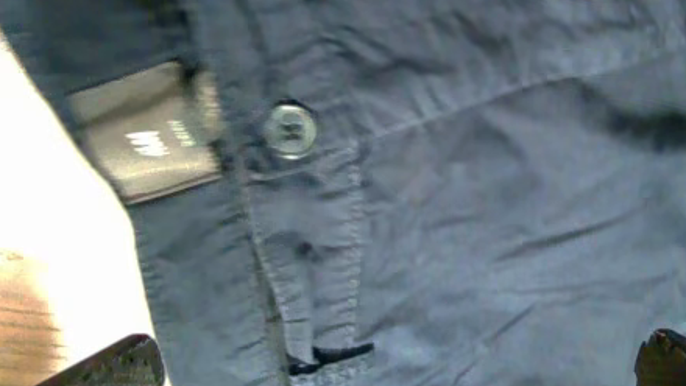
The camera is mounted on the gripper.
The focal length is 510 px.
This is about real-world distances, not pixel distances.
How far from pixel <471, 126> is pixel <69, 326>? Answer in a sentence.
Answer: It comes to 166 mm.
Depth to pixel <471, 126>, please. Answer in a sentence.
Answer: That's 207 mm.
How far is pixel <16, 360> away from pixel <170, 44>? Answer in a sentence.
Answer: I'd say 119 mm.
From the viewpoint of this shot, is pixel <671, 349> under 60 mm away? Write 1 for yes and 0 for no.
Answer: 0
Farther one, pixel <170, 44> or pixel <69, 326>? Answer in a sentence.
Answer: It would be pixel <69, 326>.
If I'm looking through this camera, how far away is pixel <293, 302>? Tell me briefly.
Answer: Somewhere near 213 mm.
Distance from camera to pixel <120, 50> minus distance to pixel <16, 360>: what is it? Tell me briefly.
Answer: Approximately -30 mm.
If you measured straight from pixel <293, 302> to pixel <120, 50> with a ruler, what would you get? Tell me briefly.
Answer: Best guess: 114 mm.
